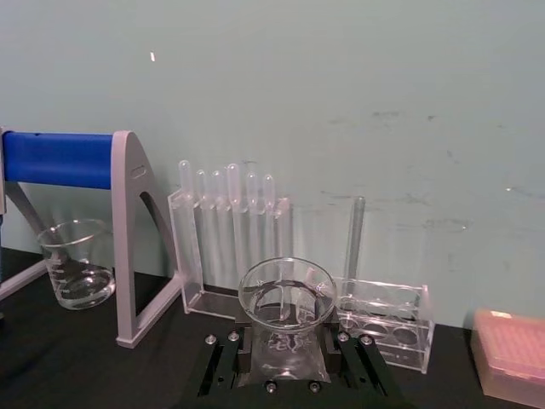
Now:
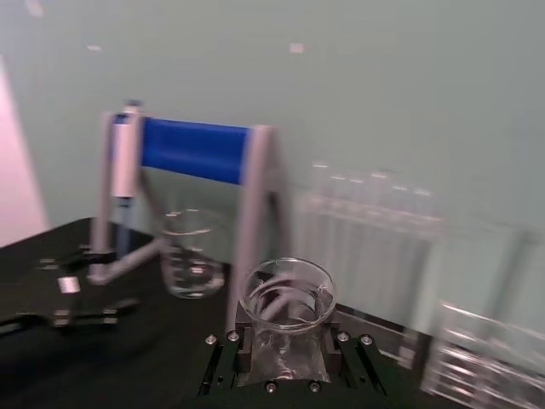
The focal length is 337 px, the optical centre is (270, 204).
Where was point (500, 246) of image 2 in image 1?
[343, 216]
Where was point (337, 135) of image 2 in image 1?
[201, 135]
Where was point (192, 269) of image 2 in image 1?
[81, 280]
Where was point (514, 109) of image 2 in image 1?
[332, 102]
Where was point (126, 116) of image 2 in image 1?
out of view
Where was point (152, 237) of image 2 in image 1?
[41, 255]
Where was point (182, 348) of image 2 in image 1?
[71, 356]
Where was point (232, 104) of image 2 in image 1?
[102, 112]
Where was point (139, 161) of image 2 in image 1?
[4, 177]
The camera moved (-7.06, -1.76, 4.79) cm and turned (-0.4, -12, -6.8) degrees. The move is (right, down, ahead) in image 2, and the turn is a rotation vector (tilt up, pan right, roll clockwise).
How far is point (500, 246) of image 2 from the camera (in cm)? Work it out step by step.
In image 1: (343, 216)
Lens distortion: small
With the camera's turn undone = (343, 216) rotated by (0.4, 12, 6.8) degrees = (419, 228)
Parallax in x = 419 − 500 = -81 px
Pixels from centre = 419 − 270 = 149 px
Depth = (focal length × move right − pixels from centre × move ahead) / parallax = (337 × (-7.06) − 149 × 4.79) / (-81) = (-2379.22 − 713.71) / (-81) = -3092.93 / (-81) = 38.2 cm
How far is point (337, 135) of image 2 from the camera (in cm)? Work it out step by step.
In image 1: (201, 135)
Lens distortion: small
With the camera's turn undone = (201, 135) rotated by (0.4, 12, 6.8) degrees = (281, 130)
Parallax in x = 281 − 337 = -56 px
Pixels from centre = 281 − 270 = 11 px
Depth = (focal length × move right − pixels from centre × move ahead) / parallax = (337 × (-7.06) − 11 × 4.79) / (-56) = (-2379.22 − 52.69) / (-56) = -2431.91 / (-56) = 43.4 cm
